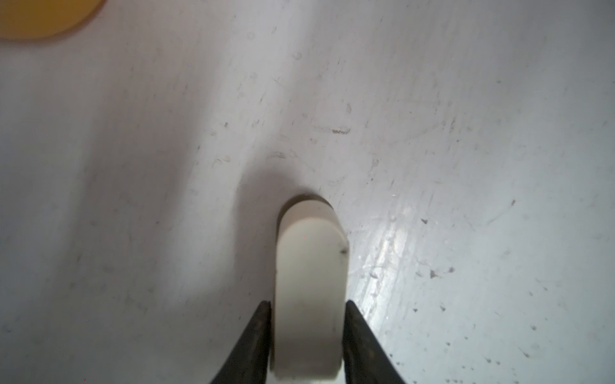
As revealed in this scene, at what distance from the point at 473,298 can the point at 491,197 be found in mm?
48

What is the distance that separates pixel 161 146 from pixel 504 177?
166mm

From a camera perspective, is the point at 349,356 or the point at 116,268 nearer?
the point at 349,356

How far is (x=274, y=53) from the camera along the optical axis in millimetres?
100

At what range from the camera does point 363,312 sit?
0.348 ft

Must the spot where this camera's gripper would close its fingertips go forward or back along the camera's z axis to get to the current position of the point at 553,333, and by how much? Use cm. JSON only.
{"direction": "forward", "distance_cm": 1.9}

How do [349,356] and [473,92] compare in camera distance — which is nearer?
[349,356]

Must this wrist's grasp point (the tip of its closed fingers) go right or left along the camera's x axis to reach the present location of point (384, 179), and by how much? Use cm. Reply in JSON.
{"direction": "right", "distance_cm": 3.9}

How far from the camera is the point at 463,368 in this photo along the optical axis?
0.361 ft

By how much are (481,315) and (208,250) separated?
0.140 meters

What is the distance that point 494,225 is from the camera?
0.357 feet

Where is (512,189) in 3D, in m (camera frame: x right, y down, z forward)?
(0.104, 0.001, 0.109)

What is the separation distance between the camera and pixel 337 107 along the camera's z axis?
4.03 inches

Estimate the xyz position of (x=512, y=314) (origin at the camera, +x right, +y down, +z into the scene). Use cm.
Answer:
(10.6, 6.1, 11.1)

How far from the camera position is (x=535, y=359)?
11.3cm

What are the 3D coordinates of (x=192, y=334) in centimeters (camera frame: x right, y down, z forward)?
(-5.3, 6.5, 10.2)

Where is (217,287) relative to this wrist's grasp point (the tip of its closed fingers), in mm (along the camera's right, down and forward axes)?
(-41, -7, 8)

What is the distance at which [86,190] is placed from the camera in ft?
0.317

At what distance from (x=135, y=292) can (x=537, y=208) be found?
0.199 meters

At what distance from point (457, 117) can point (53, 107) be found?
18.6 cm

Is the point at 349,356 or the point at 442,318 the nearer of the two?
the point at 349,356

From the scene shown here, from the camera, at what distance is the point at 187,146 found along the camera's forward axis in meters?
0.099

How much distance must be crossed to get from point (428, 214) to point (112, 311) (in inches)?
6.10

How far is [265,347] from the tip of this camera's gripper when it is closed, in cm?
2.0

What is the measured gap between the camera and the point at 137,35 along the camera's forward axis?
96 millimetres
